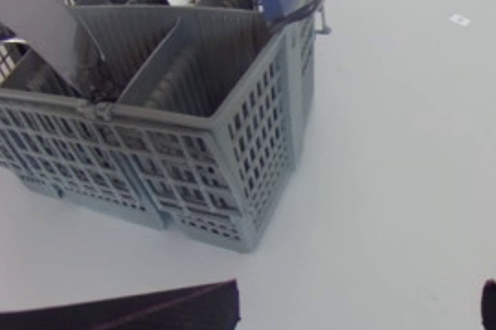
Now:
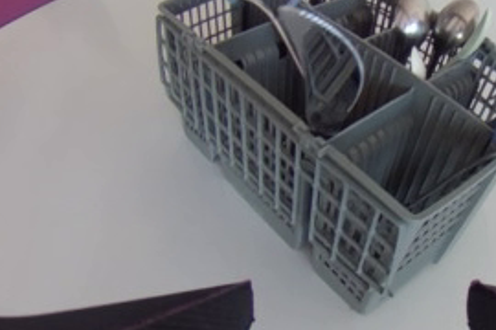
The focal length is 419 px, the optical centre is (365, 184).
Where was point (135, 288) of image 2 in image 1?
[44, 292]
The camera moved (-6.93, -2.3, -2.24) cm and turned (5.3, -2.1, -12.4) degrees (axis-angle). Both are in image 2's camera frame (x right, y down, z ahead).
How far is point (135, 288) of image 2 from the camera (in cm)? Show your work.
In image 1: (44, 292)
Lens distortion: too large to triangulate
Depth by eye ≈ 23.6 cm
